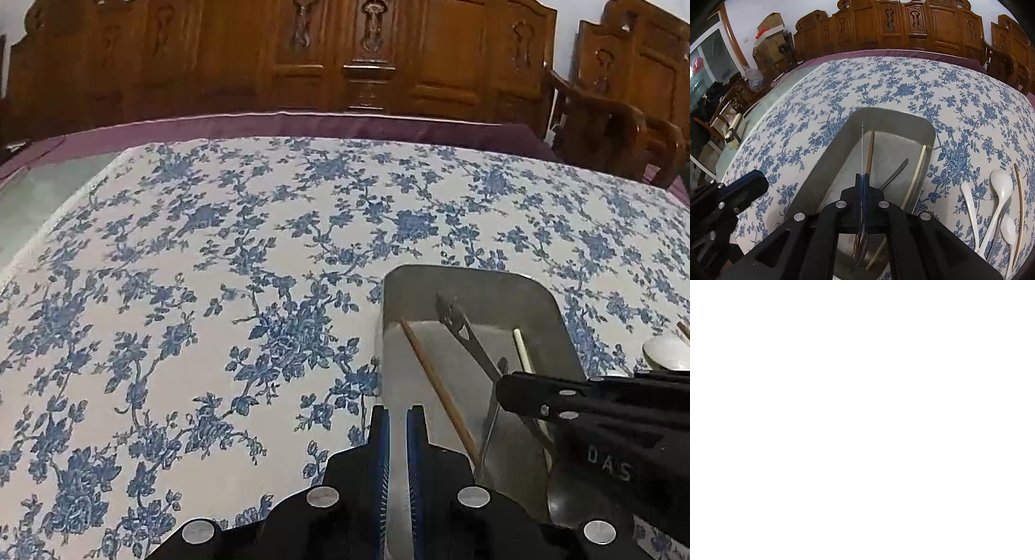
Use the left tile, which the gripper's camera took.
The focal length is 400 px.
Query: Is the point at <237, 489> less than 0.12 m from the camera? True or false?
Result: False
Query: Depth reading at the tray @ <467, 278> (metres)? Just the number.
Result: 0.282
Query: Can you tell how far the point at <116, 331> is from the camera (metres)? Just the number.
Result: 0.295
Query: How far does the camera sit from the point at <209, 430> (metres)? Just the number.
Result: 0.232
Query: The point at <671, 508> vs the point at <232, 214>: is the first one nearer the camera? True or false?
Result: True
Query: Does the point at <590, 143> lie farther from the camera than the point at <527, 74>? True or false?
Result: False
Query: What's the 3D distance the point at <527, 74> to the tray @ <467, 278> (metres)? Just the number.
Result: 1.190
